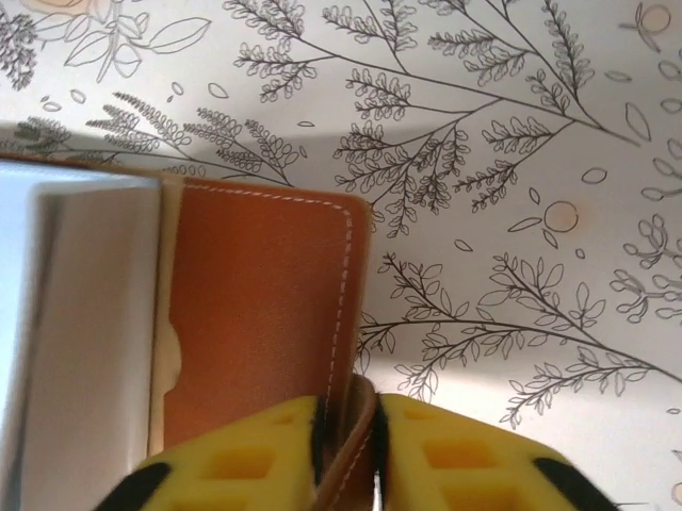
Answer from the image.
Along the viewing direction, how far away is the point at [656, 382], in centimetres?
11.8 centimetres
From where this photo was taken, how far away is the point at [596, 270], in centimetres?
11.7 centimetres
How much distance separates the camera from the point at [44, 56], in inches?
5.2 inches
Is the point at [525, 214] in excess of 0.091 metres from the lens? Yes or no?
yes
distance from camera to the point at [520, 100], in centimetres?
11.4 centimetres
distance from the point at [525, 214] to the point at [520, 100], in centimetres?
3.1 centimetres
